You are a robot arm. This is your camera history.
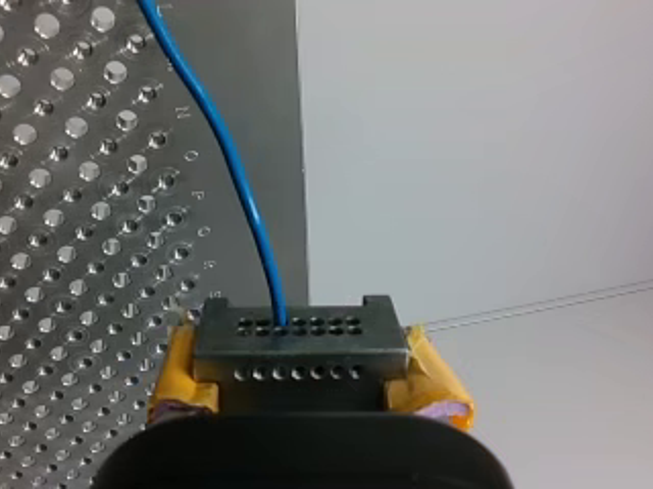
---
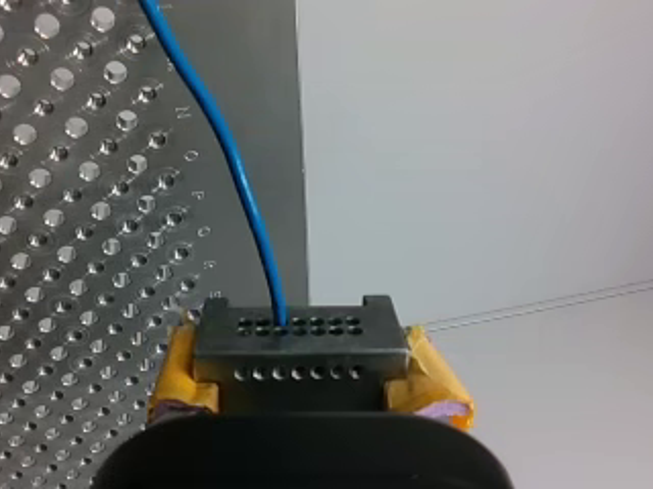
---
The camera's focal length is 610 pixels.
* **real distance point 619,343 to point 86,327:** 124.5 centimeters
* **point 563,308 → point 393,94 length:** 69.8 centimeters
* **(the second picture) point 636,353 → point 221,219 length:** 122.1 centimeters
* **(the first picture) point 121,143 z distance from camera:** 25.2 centimeters
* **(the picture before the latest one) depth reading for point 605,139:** 117.8 centimeters
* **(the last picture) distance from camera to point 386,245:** 116.2 centimeters
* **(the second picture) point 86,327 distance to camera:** 30.1 centimeters
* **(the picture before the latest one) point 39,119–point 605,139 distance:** 113.7 centimeters
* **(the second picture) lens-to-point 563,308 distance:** 138.8 centimeters
